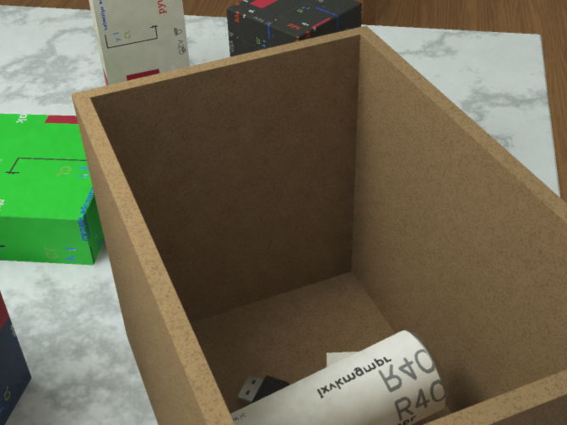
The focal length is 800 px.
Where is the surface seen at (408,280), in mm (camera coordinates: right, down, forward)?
(88, 48, 561)

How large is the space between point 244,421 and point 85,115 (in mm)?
200

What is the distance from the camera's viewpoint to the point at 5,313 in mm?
541

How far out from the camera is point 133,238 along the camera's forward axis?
37.6 centimetres

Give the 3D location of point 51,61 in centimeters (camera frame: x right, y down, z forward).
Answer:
(-28.3, -18.5, 96.6)

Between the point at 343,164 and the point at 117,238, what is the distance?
205 mm

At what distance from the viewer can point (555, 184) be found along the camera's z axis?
29.60 inches

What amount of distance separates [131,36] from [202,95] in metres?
0.294

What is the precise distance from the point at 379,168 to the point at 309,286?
0.141 metres

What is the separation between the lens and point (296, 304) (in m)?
0.637

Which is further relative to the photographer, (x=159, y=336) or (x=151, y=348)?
(x=151, y=348)

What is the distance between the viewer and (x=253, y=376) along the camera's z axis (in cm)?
57.3

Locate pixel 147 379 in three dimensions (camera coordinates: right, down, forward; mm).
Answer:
(-92, 113, 536)

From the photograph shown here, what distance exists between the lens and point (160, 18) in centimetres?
76.6

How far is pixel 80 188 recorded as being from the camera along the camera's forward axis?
681 mm

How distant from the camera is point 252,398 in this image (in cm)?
55.8

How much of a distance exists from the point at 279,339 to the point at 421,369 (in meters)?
0.160

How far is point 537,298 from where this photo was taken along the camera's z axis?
416 millimetres

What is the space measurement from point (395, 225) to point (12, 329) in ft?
0.910
